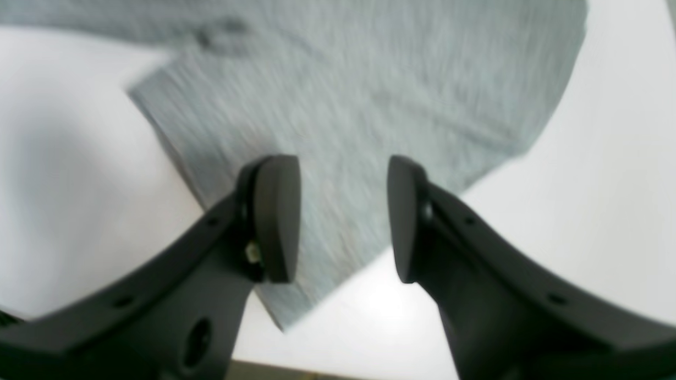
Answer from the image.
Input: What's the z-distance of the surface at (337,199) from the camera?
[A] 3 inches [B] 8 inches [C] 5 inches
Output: [B]
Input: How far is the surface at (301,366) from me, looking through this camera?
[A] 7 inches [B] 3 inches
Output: [A]
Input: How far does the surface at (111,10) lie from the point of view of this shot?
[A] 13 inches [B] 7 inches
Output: [B]
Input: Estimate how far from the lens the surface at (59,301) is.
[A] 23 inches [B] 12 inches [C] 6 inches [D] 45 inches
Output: [C]
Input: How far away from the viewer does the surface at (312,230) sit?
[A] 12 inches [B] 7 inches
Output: [B]
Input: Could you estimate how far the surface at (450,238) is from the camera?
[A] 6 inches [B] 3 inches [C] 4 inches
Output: [B]
